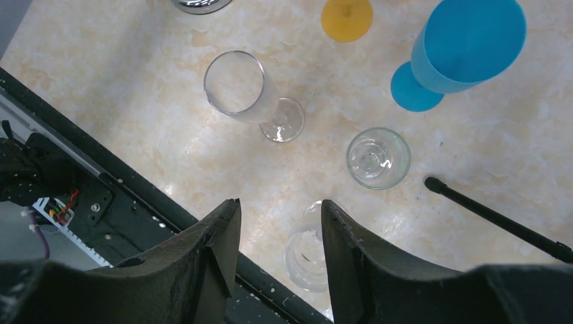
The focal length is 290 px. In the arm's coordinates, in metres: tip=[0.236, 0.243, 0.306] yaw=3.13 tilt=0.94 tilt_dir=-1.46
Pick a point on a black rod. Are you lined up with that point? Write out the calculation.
Black rod: at (559, 251)
Spot straight below the gripper: (315, 189)
Error right in the image ≈ 0.230 m
Error up in the image ≈ -0.051 m
Image right, in the arm's axes = (cos(yaw), sin(yaw)) = (cos(3.13), sin(3.13)) = (-1.000, 0.012)
Image up, in the arm's axes = (-sin(yaw), cos(yaw)) = (-0.012, -1.000)
Move = error right * image right + error up * image up = 0.230 * (-1.000, 0.012) + (-0.051) * (-0.012, -1.000) = (-0.229, 0.054) m
Goal = tip + move = (0.236, 0.243) + (-0.229, 0.054) = (0.007, 0.297) m
Length of the move = sqrt((-0.229)^2 + 0.054^2) = 0.235 m
Lined up (within 0.02 m)? 0.235 >= 0.02, so no
